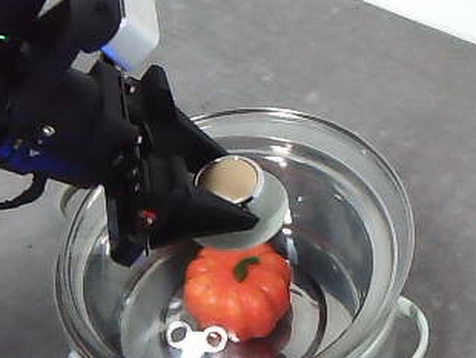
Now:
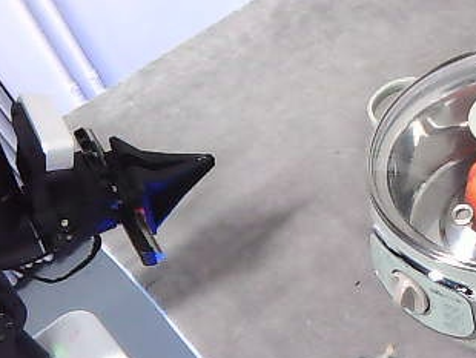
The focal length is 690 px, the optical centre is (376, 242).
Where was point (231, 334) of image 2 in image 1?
out of view
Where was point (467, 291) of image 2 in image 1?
out of view
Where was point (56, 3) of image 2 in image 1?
out of view
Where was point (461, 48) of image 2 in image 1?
hidden
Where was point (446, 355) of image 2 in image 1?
out of view
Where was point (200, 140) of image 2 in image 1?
out of view
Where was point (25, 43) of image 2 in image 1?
out of view
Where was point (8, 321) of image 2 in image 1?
out of view
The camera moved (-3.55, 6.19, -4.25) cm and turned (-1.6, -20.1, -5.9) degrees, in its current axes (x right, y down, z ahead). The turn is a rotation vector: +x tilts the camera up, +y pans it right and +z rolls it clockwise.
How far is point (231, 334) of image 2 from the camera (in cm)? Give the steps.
Same point in image 1: out of view, so can't triangulate
Depth: about 63.8 cm
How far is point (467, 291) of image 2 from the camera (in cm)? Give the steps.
Same point in image 1: out of view, so can't triangulate
Depth: about 49.4 cm
